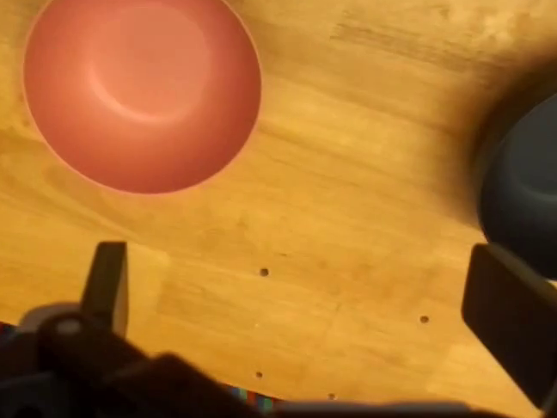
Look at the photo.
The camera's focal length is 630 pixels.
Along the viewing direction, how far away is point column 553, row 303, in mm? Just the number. 137
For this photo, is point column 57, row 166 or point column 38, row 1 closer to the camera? point column 38, row 1
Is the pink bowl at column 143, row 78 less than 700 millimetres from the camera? Yep
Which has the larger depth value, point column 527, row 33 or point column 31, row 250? point column 31, row 250
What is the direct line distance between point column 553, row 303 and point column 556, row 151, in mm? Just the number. 439
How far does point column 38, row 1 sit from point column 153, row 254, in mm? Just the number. 244
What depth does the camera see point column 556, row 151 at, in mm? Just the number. 540
